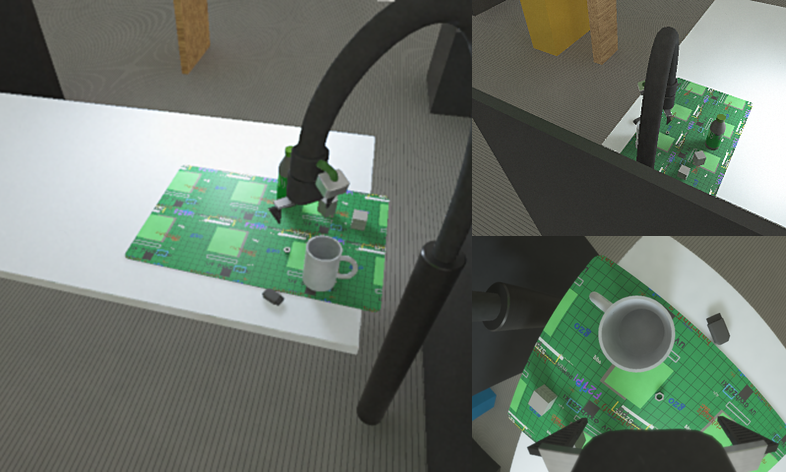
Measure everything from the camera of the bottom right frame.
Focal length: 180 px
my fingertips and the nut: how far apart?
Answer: Around 134 mm.
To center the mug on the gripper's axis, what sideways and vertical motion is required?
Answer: Left by 23 mm and up by 60 mm.
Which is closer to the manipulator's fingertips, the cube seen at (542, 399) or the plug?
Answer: The plug.
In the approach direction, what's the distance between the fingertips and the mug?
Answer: Around 129 mm.
